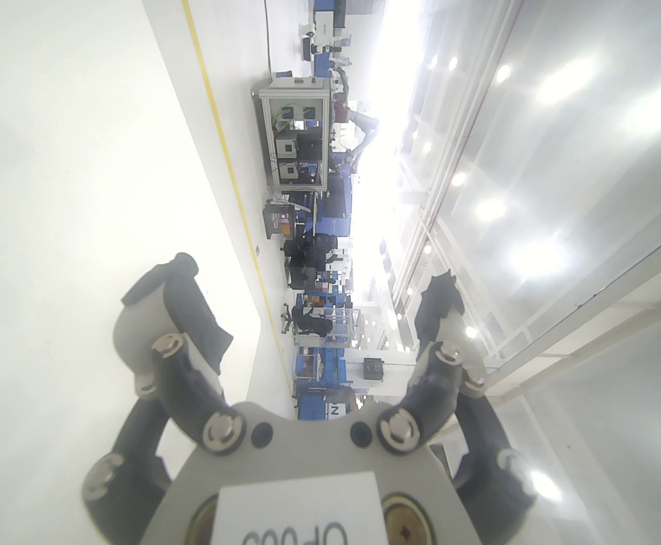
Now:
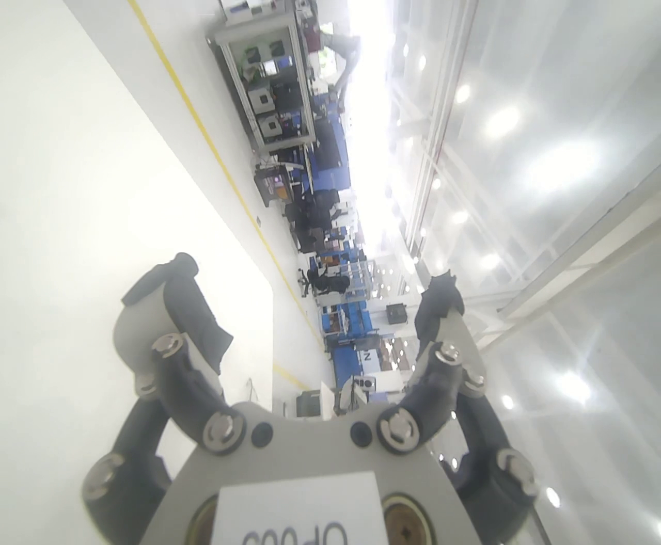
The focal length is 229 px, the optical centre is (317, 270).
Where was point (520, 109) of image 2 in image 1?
[506, 203]
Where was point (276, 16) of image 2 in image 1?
[314, 89]
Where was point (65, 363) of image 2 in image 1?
[73, 380]
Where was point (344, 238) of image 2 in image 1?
[334, 282]
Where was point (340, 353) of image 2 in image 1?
[308, 401]
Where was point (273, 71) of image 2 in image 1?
[301, 127]
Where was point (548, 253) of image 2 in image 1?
[523, 335]
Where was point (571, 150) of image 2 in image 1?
[547, 247]
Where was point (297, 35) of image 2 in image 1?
[328, 107]
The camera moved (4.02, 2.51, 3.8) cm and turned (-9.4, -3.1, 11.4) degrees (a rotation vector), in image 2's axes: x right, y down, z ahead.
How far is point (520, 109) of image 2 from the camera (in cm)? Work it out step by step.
In image 1: (506, 203)
Lens distortion: small
Without the rotation = (506, 203) rotated by (9.4, 3.1, -11.4) degrees = (521, 112)
Disparity in y = 112 - 109 = 3 px, too small to triangulate
Depth ≈ 496.6 cm
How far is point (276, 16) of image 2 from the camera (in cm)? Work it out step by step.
In image 1: (314, 89)
Lens distortion: small
Without the rotation = (314, 89) rotated by (9.4, 3.1, -11.4) degrees = (281, 23)
Disparity in y = 23 - 16 = 7 px, too small to triangulate
Depth ≈ 226.5 cm
